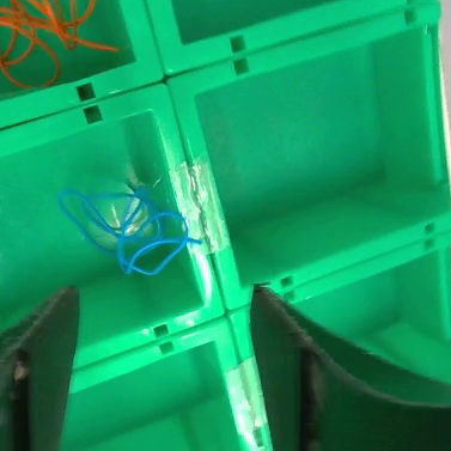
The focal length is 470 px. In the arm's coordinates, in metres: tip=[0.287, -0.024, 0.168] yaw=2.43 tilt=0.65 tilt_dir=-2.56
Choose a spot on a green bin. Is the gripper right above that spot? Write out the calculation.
Green bin: at (148, 87)
Going straight down, the gripper lands at: (115, 208)
Gap right in the image ≈ 0.010 m
Gap up in the image ≈ 0.068 m
Image right, in the arm's axes = (cos(yaw), sin(yaw)) = (cos(2.43), sin(2.43)) = (-0.757, 0.653)
Image up, in the arm's axes = (-sin(yaw), cos(yaw)) = (-0.653, -0.757)
Move = gap right * image right + gap up * image up = 0.010 * (-0.757, 0.653) + 0.068 * (-0.653, -0.757) = (-0.052, -0.045) m
New position = tip + move = (0.287, -0.024) + (-0.052, -0.045) = (0.235, -0.069) m
Length of the move = sqrt((-0.052)^2 + (-0.045)^2) = 0.069 m
Lined up (within 0.02 m)? 0.069 >= 0.02, so no
